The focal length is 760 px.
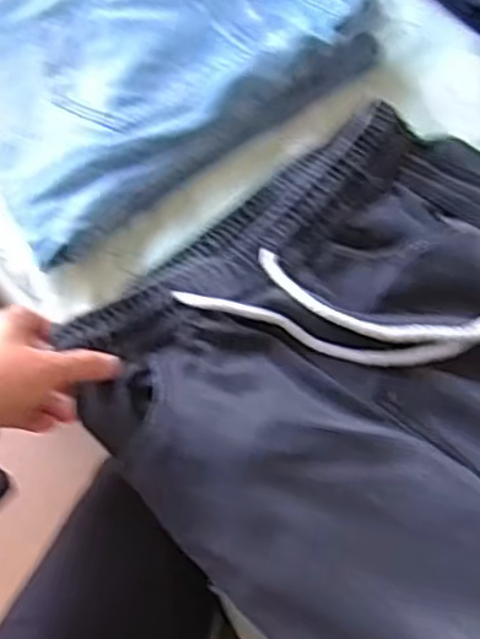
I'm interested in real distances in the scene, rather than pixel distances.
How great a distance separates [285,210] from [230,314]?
0.104 meters

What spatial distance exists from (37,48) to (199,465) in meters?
0.401

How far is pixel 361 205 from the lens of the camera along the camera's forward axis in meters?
0.636

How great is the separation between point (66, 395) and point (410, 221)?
0.308 metres

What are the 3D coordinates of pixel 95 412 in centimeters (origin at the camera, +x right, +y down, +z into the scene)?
(-10.9, 7.3, 57.6)

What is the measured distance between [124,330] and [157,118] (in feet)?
0.631

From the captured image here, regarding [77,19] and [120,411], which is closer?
[120,411]

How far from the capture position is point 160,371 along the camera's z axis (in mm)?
587

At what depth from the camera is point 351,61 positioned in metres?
0.723

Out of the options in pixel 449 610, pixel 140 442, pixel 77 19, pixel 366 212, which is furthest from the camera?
pixel 77 19

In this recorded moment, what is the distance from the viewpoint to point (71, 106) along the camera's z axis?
676mm

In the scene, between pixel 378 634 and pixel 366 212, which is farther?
pixel 366 212

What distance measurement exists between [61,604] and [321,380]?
9.97 inches

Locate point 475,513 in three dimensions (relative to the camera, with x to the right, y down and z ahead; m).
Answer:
(0.164, 0.136, 0.516)

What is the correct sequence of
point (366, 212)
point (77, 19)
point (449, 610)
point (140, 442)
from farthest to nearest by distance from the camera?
1. point (77, 19)
2. point (366, 212)
3. point (140, 442)
4. point (449, 610)

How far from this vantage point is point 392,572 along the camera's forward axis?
513 millimetres

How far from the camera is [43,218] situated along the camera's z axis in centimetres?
62.9

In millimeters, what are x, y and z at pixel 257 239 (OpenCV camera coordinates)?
(15, -62, 636)

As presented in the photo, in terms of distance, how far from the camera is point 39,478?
106.1 cm

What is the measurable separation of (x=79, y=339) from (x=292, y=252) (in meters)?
0.185

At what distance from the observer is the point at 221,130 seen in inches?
26.76

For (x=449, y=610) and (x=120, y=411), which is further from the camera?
(x=120, y=411)

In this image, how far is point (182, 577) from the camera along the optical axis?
0.570m
